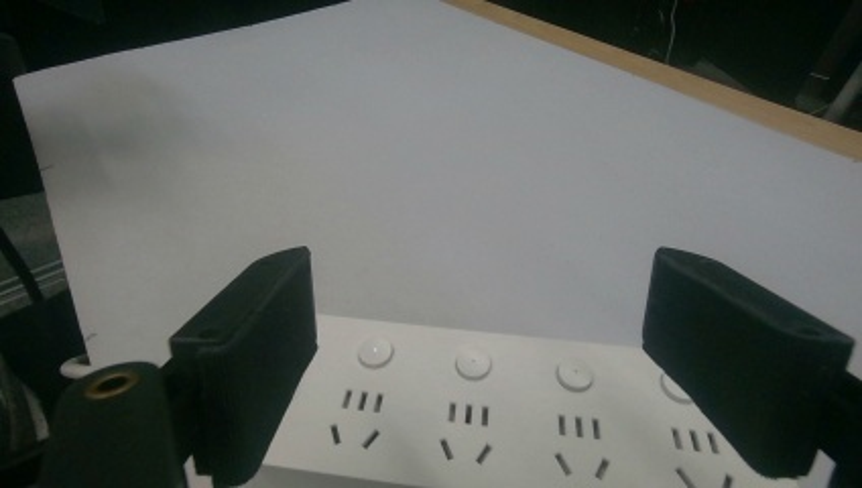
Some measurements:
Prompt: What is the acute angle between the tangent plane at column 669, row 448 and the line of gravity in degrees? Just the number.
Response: 90

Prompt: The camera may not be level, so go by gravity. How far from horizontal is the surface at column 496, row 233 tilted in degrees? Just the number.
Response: 0

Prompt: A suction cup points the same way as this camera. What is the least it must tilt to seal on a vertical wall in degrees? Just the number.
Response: 45

